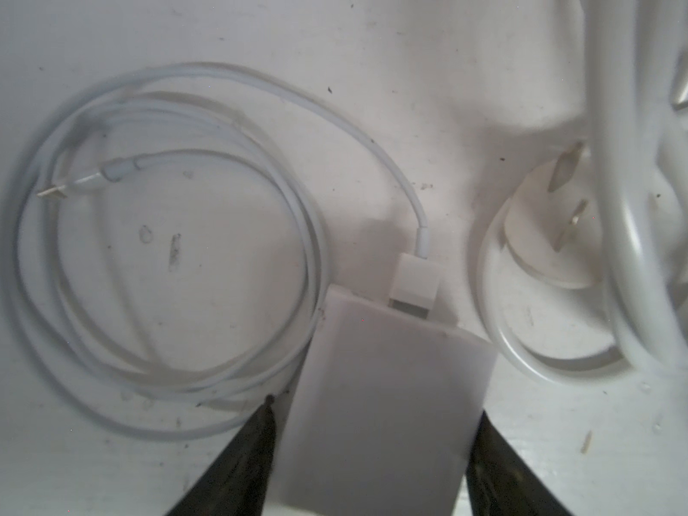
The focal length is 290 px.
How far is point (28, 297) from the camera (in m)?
0.091
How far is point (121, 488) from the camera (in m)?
0.091
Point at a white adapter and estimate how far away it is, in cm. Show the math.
Position in the image: (383, 357)
Endpoints: (295, 391), (470, 447)
Span in pixels = √((470 − 295)² + (447 − 391)²) = 184 px
Physical span ≈ 4.8 cm
Distance = focal length × physical span ÷ span in pixels = 290 × 4.8 ÷ 184 = 7.6 cm
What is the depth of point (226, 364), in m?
0.095
